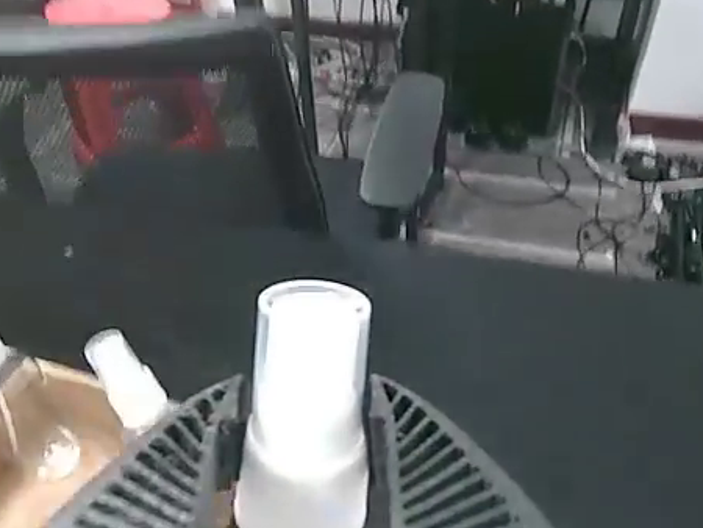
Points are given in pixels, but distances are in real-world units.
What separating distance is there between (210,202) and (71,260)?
11.9 cm

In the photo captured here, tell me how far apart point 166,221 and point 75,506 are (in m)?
0.49

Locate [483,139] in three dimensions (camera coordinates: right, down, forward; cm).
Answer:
(32.3, -30.4, 174.6)

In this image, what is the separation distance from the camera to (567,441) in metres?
0.42

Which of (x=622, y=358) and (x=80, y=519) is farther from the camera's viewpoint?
(x=622, y=358)

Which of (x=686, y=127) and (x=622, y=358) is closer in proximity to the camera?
(x=622, y=358)

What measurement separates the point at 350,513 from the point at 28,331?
1.431 ft

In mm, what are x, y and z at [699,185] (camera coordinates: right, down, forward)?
(654, -148, 1351)

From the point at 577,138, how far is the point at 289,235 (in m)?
1.34

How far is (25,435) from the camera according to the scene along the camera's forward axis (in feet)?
1.42

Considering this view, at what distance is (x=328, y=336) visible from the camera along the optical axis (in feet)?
0.39

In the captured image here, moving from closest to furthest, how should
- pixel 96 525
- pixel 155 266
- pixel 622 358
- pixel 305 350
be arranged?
pixel 96 525
pixel 305 350
pixel 622 358
pixel 155 266

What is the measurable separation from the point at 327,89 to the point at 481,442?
4.868 feet

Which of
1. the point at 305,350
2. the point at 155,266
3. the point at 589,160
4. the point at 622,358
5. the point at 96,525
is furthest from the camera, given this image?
the point at 589,160

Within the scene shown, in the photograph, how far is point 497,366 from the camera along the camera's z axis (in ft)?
1.49

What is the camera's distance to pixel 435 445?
109 millimetres

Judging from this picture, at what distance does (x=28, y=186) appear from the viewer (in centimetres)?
61.1

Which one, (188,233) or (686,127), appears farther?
(686,127)

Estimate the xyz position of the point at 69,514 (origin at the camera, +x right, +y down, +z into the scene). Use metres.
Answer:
(-0.037, 0.033, 0.092)

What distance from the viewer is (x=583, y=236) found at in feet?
4.92

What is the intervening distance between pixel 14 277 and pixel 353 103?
4.213 ft

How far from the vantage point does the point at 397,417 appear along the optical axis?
0.397 feet

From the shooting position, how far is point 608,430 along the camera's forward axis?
1.375ft
